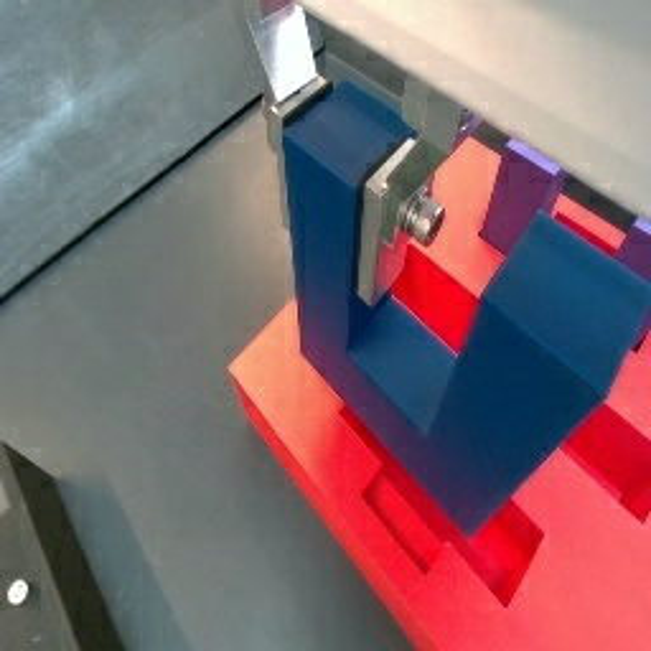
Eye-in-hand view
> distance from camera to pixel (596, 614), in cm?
17.0 centimetres
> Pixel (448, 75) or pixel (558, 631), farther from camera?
Pixel (558, 631)
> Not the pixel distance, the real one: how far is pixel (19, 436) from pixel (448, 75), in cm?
33.6 centimetres
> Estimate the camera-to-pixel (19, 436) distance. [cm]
28.6 centimetres
